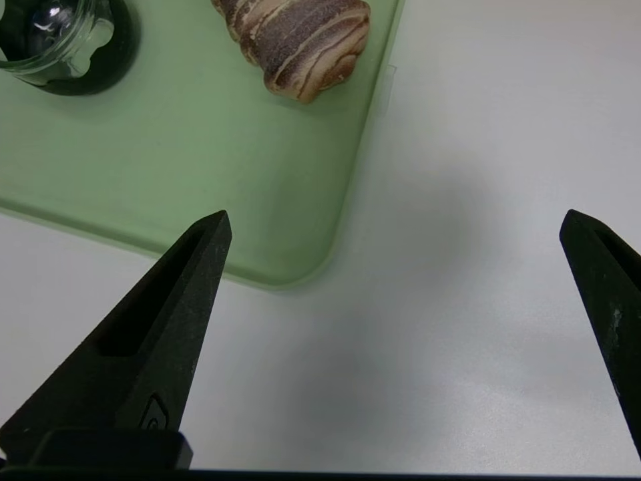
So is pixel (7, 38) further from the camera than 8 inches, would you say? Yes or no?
Yes
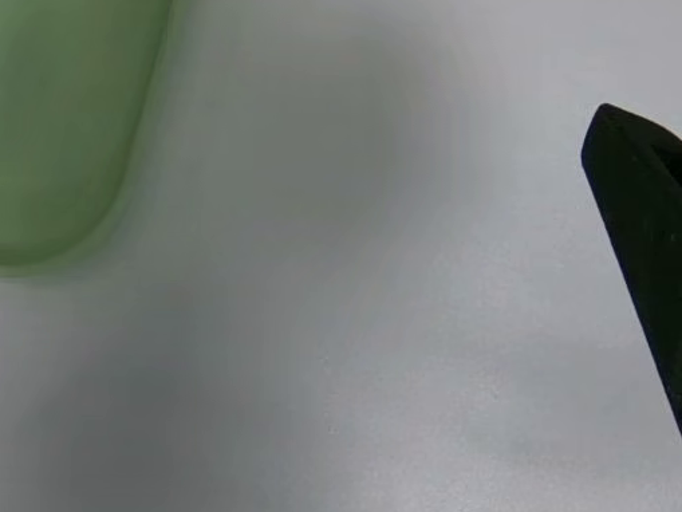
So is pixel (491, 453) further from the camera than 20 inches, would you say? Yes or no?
No
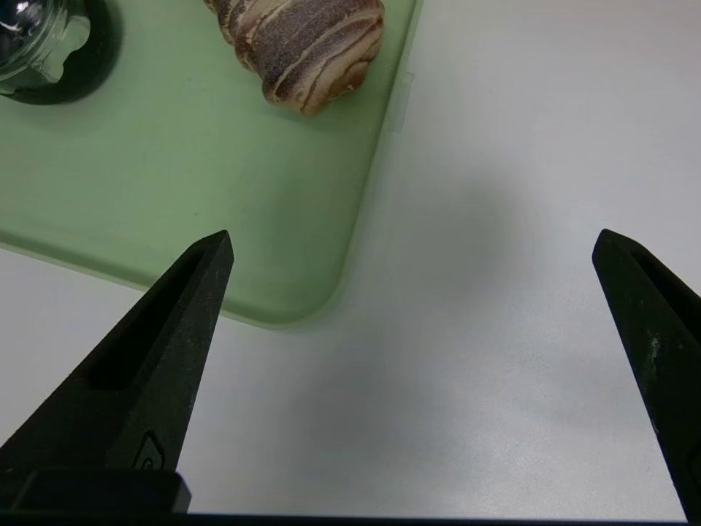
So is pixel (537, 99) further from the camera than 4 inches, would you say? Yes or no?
Yes
